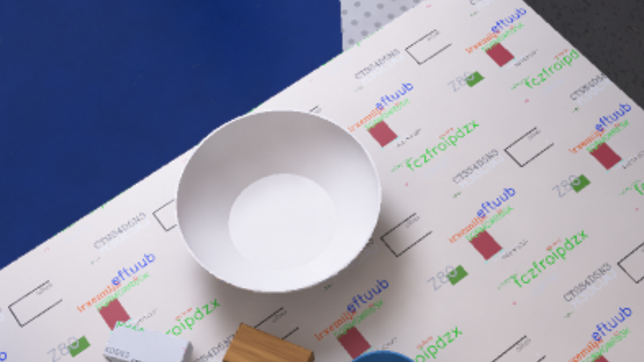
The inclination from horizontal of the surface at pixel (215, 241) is 42 deg.
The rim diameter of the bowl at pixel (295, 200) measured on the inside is 18.3 cm.
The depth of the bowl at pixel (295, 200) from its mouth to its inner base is 5.1 cm.
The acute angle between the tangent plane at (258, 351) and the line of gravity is 90 deg.
